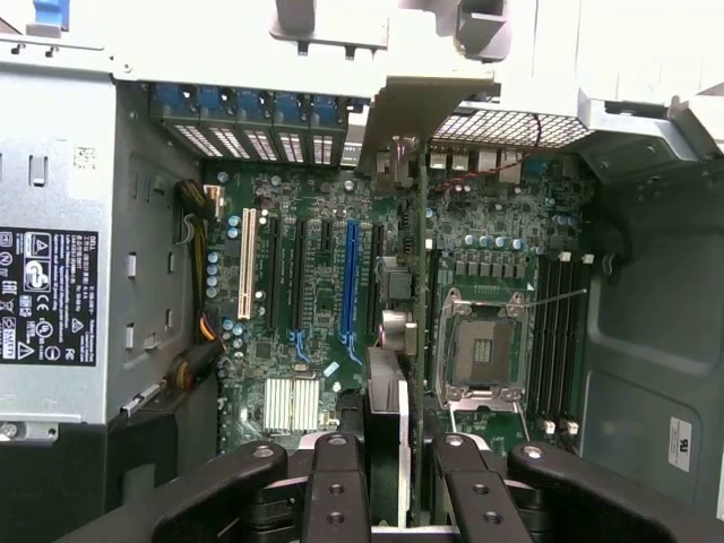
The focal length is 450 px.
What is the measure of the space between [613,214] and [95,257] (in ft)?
1.186

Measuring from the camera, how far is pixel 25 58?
0.200 metres

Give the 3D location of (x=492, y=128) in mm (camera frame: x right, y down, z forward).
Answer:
(83, -94, 279)

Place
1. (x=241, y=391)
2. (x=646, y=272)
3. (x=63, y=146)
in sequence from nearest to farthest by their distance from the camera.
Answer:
(x=63, y=146)
(x=646, y=272)
(x=241, y=391)

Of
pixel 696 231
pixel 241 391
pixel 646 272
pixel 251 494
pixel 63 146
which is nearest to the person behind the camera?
pixel 251 494

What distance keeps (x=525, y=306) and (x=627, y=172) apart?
130 millimetres

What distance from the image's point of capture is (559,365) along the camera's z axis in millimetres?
380

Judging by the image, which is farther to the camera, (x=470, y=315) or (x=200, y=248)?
(x=470, y=315)

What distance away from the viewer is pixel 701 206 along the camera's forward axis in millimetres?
265

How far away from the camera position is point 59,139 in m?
0.204

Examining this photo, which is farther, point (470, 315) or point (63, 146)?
point (470, 315)

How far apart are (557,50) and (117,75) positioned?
359mm

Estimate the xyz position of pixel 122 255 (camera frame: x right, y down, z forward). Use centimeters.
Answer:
(-12.0, -1.1, 22.4)

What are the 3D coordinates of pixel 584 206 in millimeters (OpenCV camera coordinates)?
(191, -60, 378)

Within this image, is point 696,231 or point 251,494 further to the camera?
point 696,231

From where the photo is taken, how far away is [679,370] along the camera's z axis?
0.281 m

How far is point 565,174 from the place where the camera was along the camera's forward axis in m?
0.355

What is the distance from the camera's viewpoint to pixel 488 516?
0.078 meters

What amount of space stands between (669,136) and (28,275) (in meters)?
0.335

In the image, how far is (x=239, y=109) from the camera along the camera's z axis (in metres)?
0.244

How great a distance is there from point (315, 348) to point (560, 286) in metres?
0.214

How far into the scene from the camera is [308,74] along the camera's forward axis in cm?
21.0

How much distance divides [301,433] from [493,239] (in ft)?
0.738
